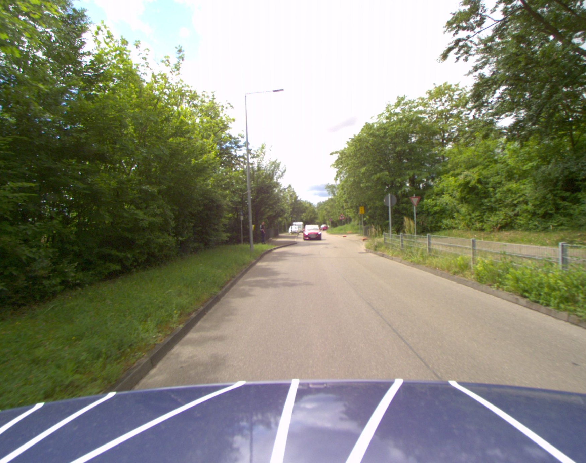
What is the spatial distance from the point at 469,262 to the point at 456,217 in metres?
15.8

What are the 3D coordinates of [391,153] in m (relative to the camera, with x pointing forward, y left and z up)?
(29.67, -9.70, 7.58)

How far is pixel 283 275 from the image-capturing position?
1004 cm

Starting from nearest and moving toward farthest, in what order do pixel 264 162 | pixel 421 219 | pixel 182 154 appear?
pixel 182 154
pixel 421 219
pixel 264 162

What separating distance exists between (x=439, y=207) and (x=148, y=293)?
22.2 metres

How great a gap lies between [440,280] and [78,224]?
9.51m

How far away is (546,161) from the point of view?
1535 centimetres

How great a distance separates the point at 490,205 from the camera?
17.8m

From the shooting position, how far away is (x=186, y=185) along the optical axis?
12.1m

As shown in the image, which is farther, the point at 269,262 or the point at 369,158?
the point at 369,158

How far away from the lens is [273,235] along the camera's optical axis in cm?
3565

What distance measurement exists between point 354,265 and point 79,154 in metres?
9.16

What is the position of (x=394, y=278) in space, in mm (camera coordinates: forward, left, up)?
(8867, -2967, -1365)

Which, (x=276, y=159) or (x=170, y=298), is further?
(x=276, y=159)

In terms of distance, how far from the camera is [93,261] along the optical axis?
7214 millimetres

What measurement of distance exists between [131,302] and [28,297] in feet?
5.61

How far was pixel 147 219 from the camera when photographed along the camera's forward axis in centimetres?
840

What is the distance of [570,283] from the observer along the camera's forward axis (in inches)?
193

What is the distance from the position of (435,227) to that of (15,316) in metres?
24.3

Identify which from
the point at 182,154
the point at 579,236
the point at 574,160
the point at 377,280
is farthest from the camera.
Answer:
the point at 574,160

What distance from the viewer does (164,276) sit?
8.34 metres

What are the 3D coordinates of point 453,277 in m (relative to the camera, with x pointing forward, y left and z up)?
(7.75, -4.10, -1.16)

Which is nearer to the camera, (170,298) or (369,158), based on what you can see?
(170,298)
